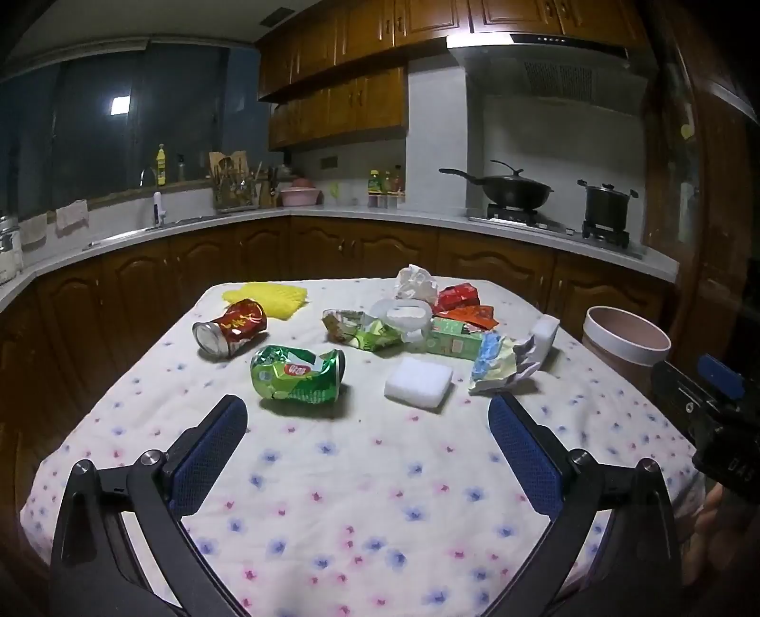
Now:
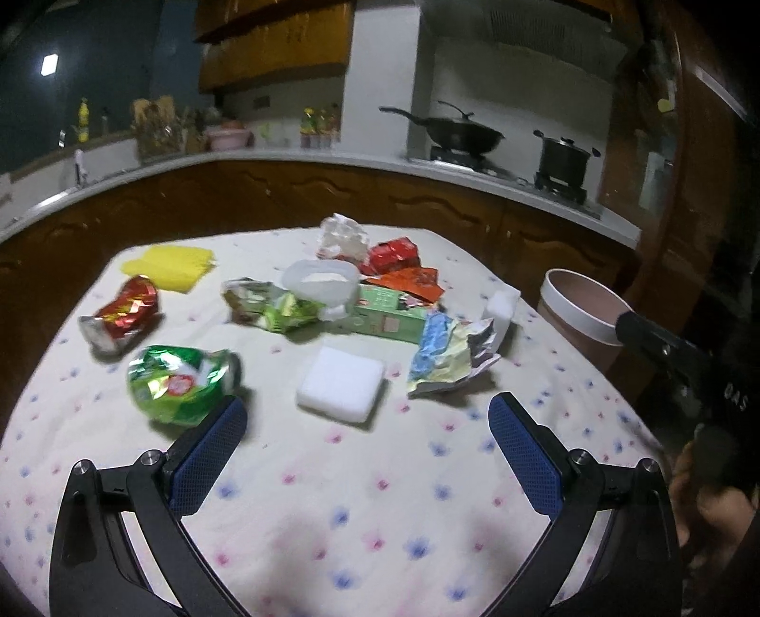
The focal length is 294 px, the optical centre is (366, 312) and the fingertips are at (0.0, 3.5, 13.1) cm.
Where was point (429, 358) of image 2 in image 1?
[485, 362]
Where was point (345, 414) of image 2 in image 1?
[422, 400]
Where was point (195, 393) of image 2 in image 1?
[312, 374]
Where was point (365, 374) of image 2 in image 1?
[437, 375]
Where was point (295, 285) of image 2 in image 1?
[382, 315]
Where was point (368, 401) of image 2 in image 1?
[440, 393]
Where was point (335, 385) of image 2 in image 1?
[415, 380]
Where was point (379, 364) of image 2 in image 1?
[448, 369]
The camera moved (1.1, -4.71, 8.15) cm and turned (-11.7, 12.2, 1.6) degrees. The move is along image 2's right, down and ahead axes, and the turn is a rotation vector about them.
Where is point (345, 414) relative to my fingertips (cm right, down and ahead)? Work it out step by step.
Match in image 1: (422, 400)
Lens distortion: small
Without the rotation = (422, 400) rotated by (11.7, -12.2, -1.6) degrees = (359, 336)
Shift in y = 336 − 414 = -78 px
Pixels from centre = 336 − 312 = 24 px
Depth = (focal length × move down − pixels from centre × move ahead) ÷ shift = (294 × (-4.71) − 24 × 8.15) ÷ (-78) = (-1384.74 − 195.6) ÷ (-78) = -1580.34 ÷ (-78) = 20.3 cm
Right of the camera ≈ -1.5 cm
Down from the camera ≈ 7.4 cm
From the fingertips = (right, down, depth) − fingertips = (-1.5, 7.4, 20.3) − (0.0, 3.5, 13.1) = (-1.5, 3.9, 7.2) cm
Would closing now pinch that exact spot? no
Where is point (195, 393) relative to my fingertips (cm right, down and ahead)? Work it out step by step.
Match in image 1: (312, 374)
Lens distortion: too large to triangulate
Depth by eye ≈ 16.5 cm
Right of the camera ≈ -11.2 cm
Down from the camera ≈ 5.3 cm
From the fingertips = (right, down, depth) − fingertips = (-11.2, 5.3, 16.5) − (0.0, 3.5, 13.1) = (-11.2, 1.8, 3.4) cm
Would closing now pinch that exact spot? no
